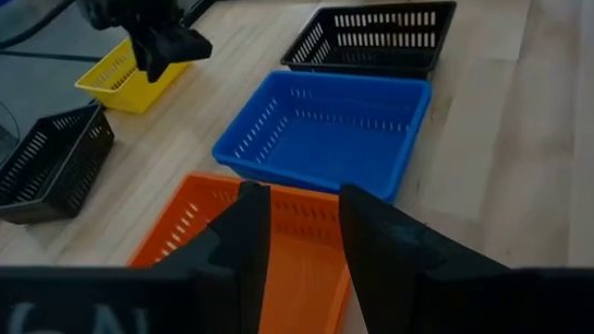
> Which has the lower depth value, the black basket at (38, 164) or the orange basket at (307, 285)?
orange basket
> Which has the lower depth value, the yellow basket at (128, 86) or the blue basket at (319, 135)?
blue basket
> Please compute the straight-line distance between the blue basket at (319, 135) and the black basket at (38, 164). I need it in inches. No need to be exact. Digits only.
15
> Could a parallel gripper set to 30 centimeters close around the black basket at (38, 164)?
Yep.
